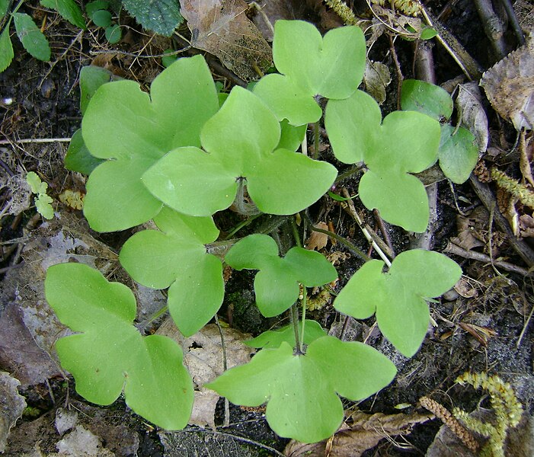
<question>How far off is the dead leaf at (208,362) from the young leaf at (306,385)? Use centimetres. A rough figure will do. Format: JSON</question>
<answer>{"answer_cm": 7}</answer>
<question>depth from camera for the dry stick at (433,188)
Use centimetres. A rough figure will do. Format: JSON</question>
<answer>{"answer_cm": 33}</answer>
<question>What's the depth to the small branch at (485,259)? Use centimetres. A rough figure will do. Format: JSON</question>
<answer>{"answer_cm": 33}</answer>
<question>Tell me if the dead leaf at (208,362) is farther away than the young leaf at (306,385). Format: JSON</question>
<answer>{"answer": true}</answer>
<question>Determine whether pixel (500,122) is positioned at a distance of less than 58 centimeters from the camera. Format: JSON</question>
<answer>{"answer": true}</answer>
